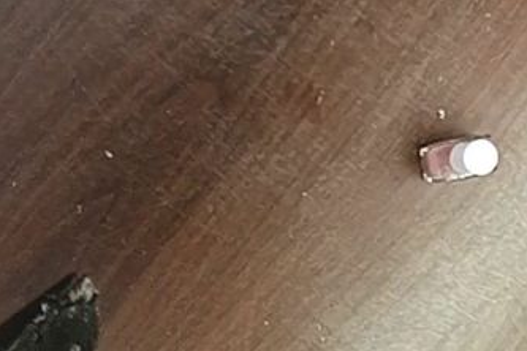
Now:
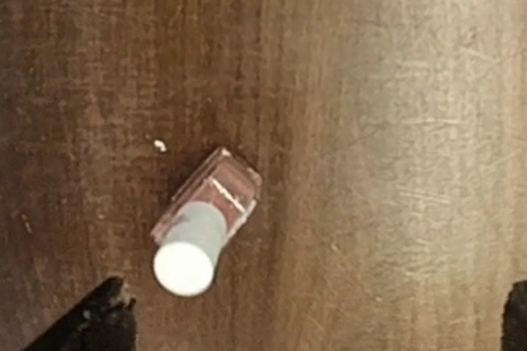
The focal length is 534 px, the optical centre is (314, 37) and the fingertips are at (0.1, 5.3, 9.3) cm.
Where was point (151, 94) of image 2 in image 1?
[457, 85]
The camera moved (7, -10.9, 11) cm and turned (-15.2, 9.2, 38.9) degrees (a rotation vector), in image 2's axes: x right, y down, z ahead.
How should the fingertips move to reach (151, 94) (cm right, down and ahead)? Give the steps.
Same point in image 1: (457, 85)
Lens distortion: small
With the camera's turn undone = (457, 85) rotated by (15.2, -9.2, -38.9) degrees = (329, -120)
Shift in y = -120 - 94 = -214 px
Pixels from centre = -120 - 37 = -157 px
Depth = (focal length × move down - pixels from centre × move ahead) / shift = (534 × (-10.9) - (-157) × 11) / (-214) = (-5820.6 - (-1727)) / (-214) = -4093.6 / (-214) = 19.1 cm
Right of the camera ≈ -6.1 cm
Down from the camera ≈ 2.1 cm
From the fingertips = (right, down, depth) - fingertips = (-6.1, 2.1, 19.1) - (0.1, 5.3, 9.3) = (-6.2, -3.2, 9.8) cm
If I closed now, would that point be between the fingertips? no
